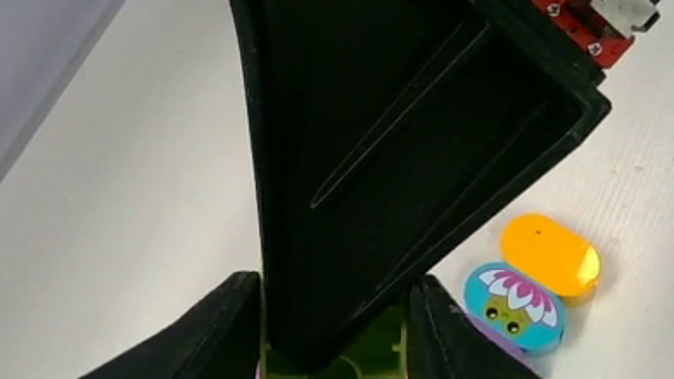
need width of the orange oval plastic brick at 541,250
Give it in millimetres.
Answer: The real width of the orange oval plastic brick at 541,250 is roughly 38 mm.
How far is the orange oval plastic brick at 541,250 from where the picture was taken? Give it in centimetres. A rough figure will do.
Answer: The orange oval plastic brick at 541,250 lies at roughly 41 cm from the camera.
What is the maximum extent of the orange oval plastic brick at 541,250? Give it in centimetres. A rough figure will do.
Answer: A ruler laid along the orange oval plastic brick at 541,250 would read about 6 cm.
